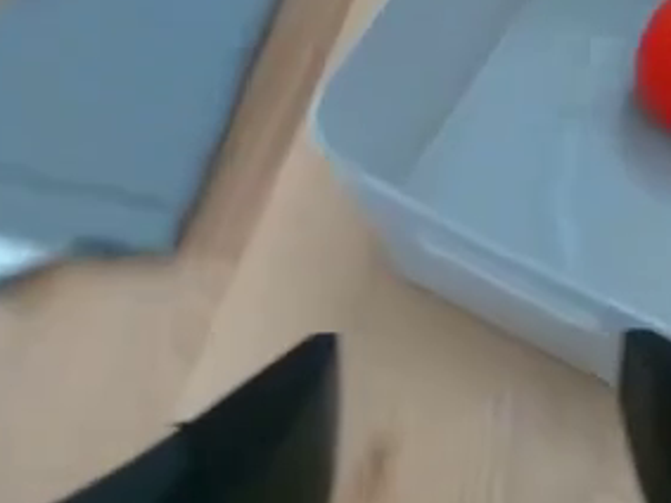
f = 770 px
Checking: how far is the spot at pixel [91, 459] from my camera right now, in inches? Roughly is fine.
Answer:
11 in
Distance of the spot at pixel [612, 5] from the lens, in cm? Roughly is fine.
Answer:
29 cm
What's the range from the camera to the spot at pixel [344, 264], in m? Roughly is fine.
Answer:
0.28 m
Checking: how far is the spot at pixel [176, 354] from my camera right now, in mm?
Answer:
280 mm
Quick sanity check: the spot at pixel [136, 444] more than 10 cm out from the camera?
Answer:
Yes
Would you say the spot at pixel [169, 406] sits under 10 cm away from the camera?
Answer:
No
